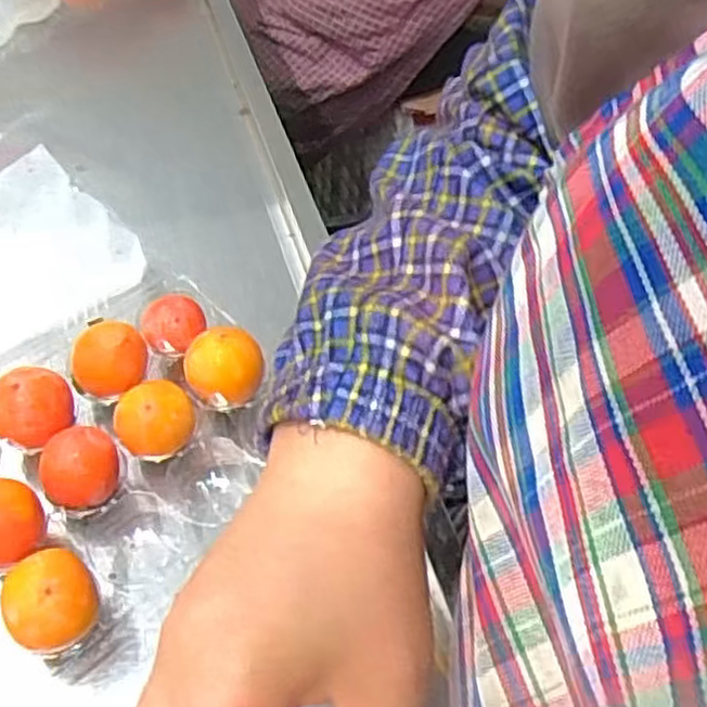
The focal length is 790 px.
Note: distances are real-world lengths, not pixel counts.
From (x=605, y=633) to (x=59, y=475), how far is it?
0.289 m

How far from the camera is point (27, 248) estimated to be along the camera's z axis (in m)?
0.504

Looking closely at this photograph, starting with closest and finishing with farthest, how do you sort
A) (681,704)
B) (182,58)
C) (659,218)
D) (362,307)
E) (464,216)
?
(681,704), (659,218), (362,307), (464,216), (182,58)

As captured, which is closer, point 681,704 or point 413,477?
point 681,704

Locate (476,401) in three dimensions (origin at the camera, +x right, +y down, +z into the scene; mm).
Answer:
(34, 13, 227)

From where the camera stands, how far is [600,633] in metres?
0.155

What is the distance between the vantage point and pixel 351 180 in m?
1.233

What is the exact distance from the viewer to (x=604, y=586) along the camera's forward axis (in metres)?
0.155

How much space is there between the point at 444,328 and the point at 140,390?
0.652 ft

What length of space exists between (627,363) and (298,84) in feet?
2.727

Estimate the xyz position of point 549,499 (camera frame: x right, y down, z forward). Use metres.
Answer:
(0.042, 0.031, 0.176)

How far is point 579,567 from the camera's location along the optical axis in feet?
0.532

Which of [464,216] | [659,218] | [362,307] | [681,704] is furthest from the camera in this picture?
[464,216]

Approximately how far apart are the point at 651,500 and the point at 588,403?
23mm

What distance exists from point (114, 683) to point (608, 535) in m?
0.296

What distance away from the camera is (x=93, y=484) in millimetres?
378

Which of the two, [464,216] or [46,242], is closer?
[464,216]

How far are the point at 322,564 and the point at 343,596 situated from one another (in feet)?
0.033

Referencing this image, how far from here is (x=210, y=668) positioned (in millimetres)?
212

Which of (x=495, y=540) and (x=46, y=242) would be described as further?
(x=46, y=242)

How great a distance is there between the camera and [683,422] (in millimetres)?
149

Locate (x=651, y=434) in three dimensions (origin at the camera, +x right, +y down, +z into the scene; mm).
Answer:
(54, 15, 153)

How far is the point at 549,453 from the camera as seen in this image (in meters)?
0.178
